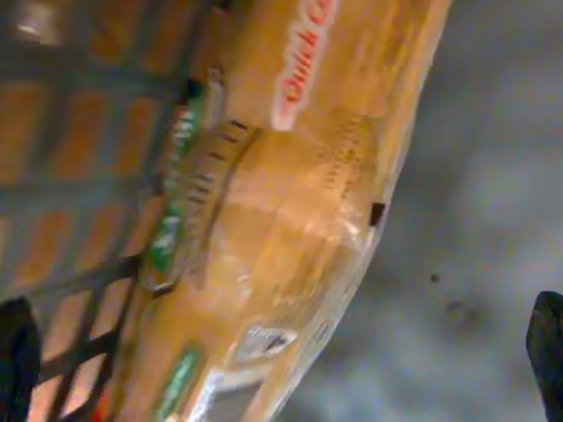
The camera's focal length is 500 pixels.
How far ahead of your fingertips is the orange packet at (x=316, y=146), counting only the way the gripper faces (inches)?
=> Around 2.6 inches to go.
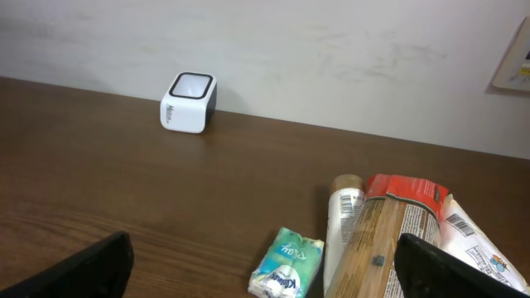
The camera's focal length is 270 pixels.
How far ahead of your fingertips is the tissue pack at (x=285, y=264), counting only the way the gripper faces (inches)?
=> Around 4.4 inches to go.
